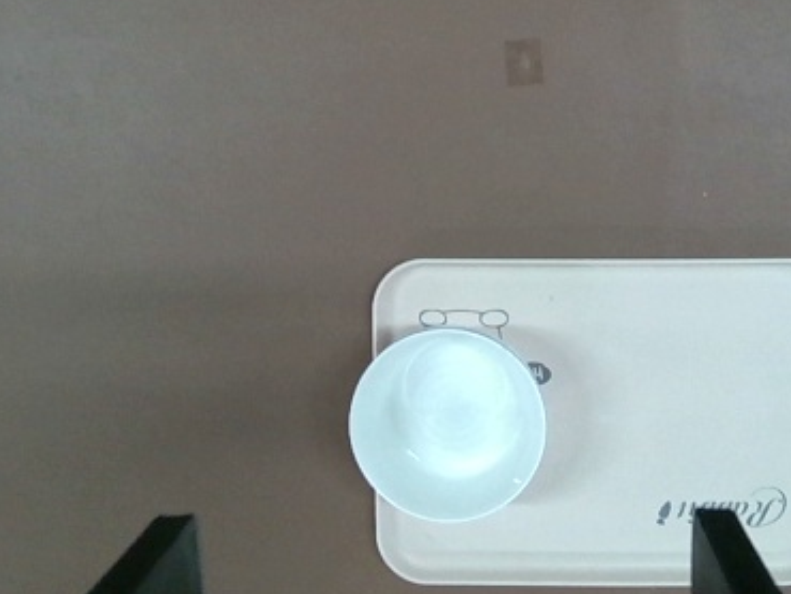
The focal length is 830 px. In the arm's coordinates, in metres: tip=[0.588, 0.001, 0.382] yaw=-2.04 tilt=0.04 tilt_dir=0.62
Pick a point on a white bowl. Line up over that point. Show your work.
White bowl: at (443, 428)
Going straight down, the gripper lands at: (510, 268)
Offset right in the picture: about -0.045 m
Offset up in the picture: about -0.102 m
Picture right, in the arm's axes = (cos(yaw), sin(yaw)) = (cos(-2.04), sin(-2.04)) = (-0.452, -0.892)
Picture up, in the arm's axes = (-sin(yaw), cos(yaw)) = (0.892, -0.452)
Move = offset right * picture right + offset up * picture up = -0.045 * (-0.452, -0.892) + (-0.102) * (0.892, -0.452) = (-0.071, 0.086) m
Target = tip + move = (0.588, 0.001) + (-0.071, 0.086) = (0.517, 0.087) m
Distance to move = sqrt((-0.071)^2 + 0.086^2) = 0.112 m
Already lined up (within 0.02 m)? 0.112 >= 0.02, so no
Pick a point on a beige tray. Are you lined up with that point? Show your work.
Beige tray: at (753, 332)
Going straight down, the gripper lands at: (510, 268)
Offset right in the picture: about 0.161 m
Offset up in the picture: about -0.045 m
Picture right, in the arm's axes = (cos(yaw), sin(yaw)) = (cos(-2.04), sin(-2.04)) = (-0.452, -0.892)
Picture up, in the arm's axes = (-sin(yaw), cos(yaw)) = (0.892, -0.452)
Move = offset right * picture right + offset up * picture up = 0.161 * (-0.452, -0.892) + (-0.045) * (0.892, -0.452) = (-0.113, -0.123) m
Target = tip + move = (0.588, 0.001) + (-0.113, -0.123) = (0.475, -0.122) m
Distance to move = sqrt((-0.113)^2 + (-0.123)^2) = 0.167 m
Lined up (within 0.02 m)? 0.167 >= 0.02, so no
